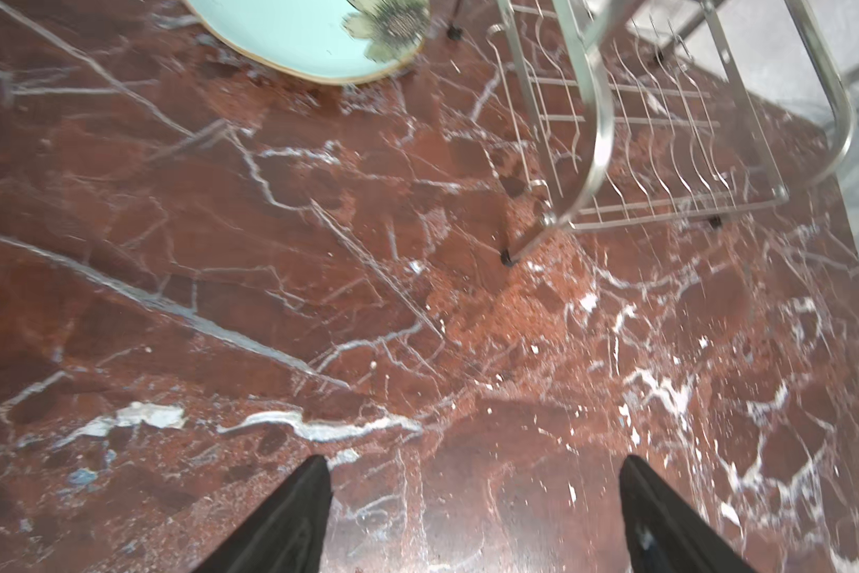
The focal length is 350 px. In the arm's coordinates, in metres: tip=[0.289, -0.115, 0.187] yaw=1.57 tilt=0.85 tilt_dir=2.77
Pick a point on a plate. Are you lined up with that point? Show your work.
Plate: at (332, 22)
Spot straight below the gripper: (378, 430)
Gap right in the picture ≈ -0.067 m
Gap up in the picture ≈ 0.313 m
Picture right, in the arm's axes = (cos(yaw), sin(yaw)) = (cos(1.57), sin(1.57)) = (0.001, 1.000)
Picture up, in the arm's axes = (-sin(yaw), cos(yaw)) = (-1.000, 0.001)
Move = gap right × picture right + gap up × picture up = -0.067 × (0.001, 1.000) + 0.313 × (-1.000, 0.001) = (-0.313, -0.067) m
New position = tip + move = (0.289, -0.115) + (-0.313, -0.067) = (-0.024, -0.182) m
Length of the move = √((-0.313)² + (-0.067)²) = 0.320 m
Lined up (within 0.02 m)? 0.320 ≥ 0.02, so no
